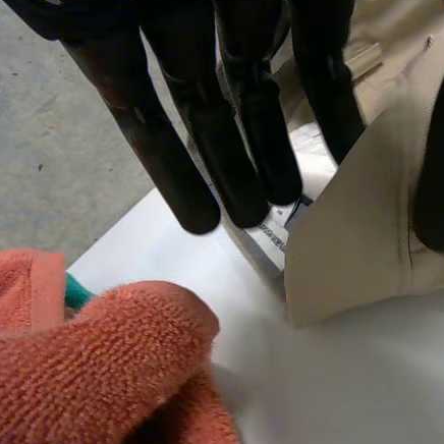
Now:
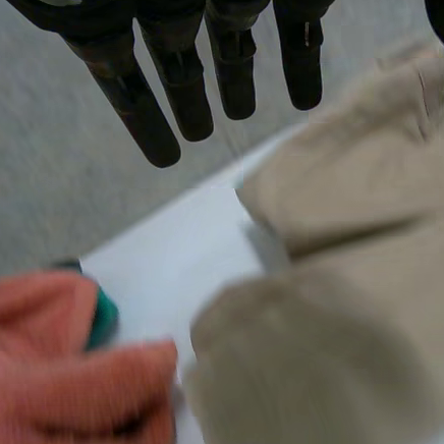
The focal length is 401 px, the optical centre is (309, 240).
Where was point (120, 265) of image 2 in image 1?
[103, 265]
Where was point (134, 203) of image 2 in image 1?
[106, 197]
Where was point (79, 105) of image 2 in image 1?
[8, 82]
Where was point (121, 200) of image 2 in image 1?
[89, 196]
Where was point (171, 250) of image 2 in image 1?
[163, 227]
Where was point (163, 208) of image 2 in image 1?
[142, 197]
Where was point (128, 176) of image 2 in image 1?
[91, 165]
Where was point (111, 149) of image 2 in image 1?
[62, 134]
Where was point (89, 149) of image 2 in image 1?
[33, 137]
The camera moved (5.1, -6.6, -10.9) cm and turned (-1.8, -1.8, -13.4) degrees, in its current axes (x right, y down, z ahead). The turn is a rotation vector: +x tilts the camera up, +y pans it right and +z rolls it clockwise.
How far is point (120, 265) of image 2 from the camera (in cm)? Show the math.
Match in image 1: (103, 265)
Lens distortion: small
With the camera's turn undone = (103, 265) rotated by (1.8, 1.8, 13.4) degrees = (120, 206)
Shift in y = 206 - 265 = -59 px
Pixels from centre = 206 - 240 = -34 px
Depth = (focal length · move down - pixels from centre · move ahead) / shift = (401 · (-6.6) - (-34) · (-10.9)) / (-59) = (-2646.6 - 370.6) / (-59) = -3017.2 / (-59) = 51.1 cm
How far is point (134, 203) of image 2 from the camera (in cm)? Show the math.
Match in image 1: (106, 197)
Lens distortion: small
With the camera's turn undone = (106, 197) rotated by (1.8, 1.8, 13.4) degrees = (137, 141)
Shift in y = 141 - 203 = -62 px
Pixels from centre = 141 - 240 = -99 px
Depth = (focal length · move down - pixels from centre · move ahead) / shift = (401 · (-6.6) - (-99) · (-10.9)) / (-62) = (-2646.6 - 1079.1) / (-62) = -3725.7 / (-62) = 60.1 cm
